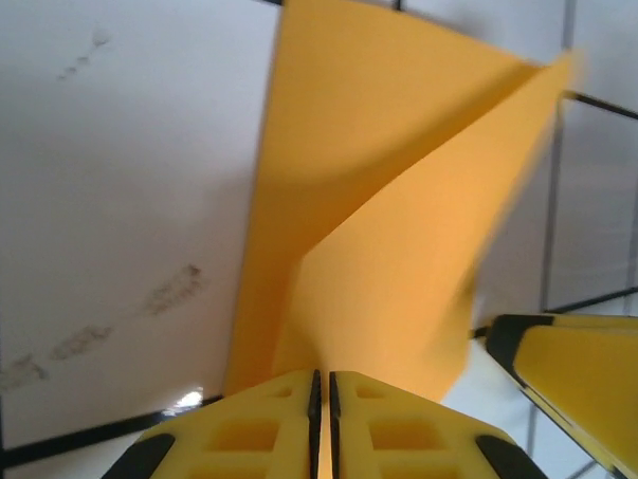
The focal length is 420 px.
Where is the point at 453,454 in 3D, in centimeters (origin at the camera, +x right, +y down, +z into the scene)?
(1.9, 3.1, 6.0)

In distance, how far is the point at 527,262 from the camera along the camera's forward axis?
18.0cm

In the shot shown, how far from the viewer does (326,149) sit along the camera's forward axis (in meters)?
0.114

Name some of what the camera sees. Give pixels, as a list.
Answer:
- folded paper (353, 246)

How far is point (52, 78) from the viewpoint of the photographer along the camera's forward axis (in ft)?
0.255

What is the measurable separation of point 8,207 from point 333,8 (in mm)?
88

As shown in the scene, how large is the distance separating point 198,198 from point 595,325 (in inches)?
5.76

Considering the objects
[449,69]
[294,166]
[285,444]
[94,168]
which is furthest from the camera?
[449,69]

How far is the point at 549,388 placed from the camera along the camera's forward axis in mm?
113

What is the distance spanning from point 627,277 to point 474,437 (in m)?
0.242

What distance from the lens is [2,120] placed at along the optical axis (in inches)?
2.92

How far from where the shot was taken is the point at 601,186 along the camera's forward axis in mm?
212

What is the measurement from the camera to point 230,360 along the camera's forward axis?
0.105 meters

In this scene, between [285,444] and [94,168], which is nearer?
[285,444]

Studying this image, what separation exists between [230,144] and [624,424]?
0.113 meters

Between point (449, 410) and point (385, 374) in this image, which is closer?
point (449, 410)

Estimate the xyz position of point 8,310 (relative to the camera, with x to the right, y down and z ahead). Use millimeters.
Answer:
(-58, 13, 78)

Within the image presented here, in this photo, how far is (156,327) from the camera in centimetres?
9.4
